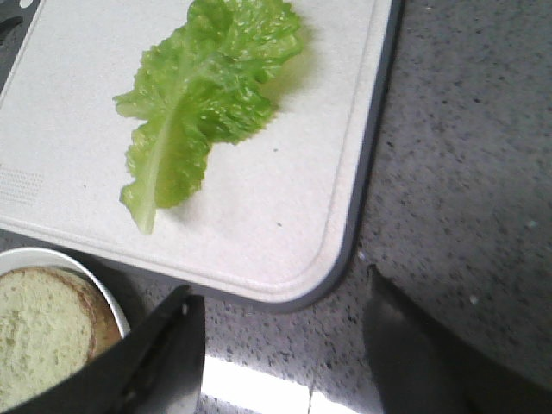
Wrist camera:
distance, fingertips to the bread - 7.1 inches
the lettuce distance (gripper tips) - 7.1 inches
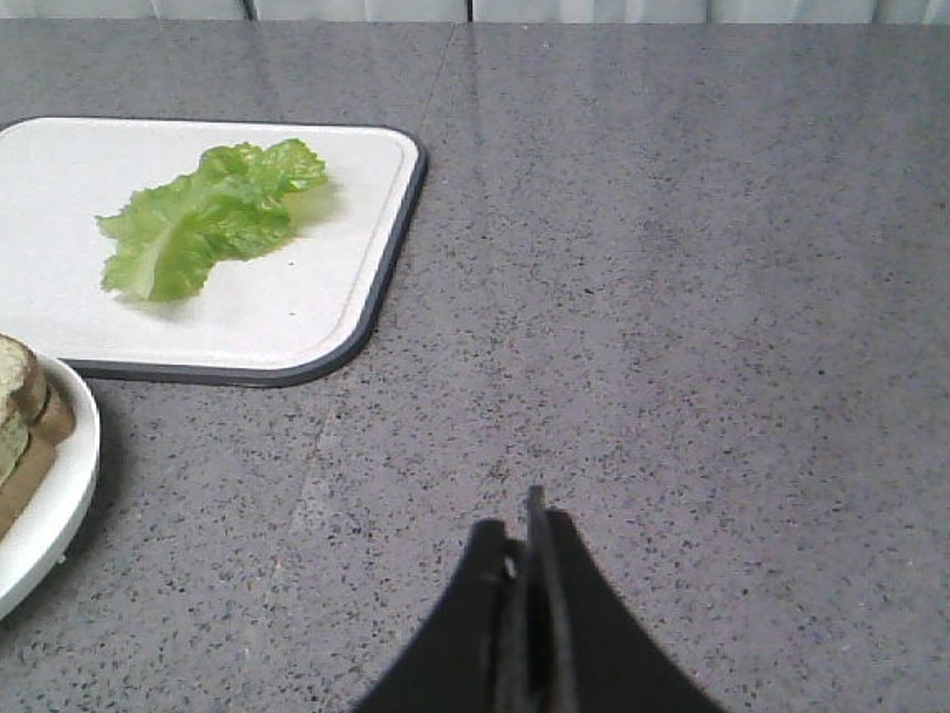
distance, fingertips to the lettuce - 16.2 inches
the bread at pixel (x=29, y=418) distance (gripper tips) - 12.3 inches
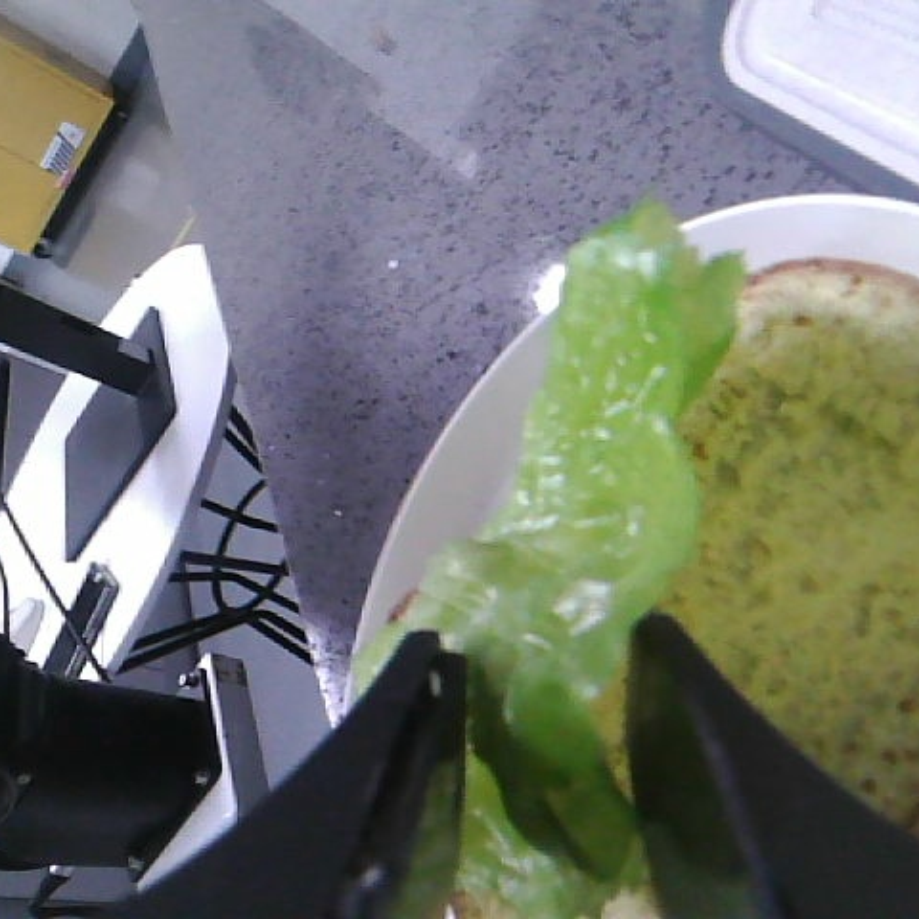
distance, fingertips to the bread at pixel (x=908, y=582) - 2.4 inches
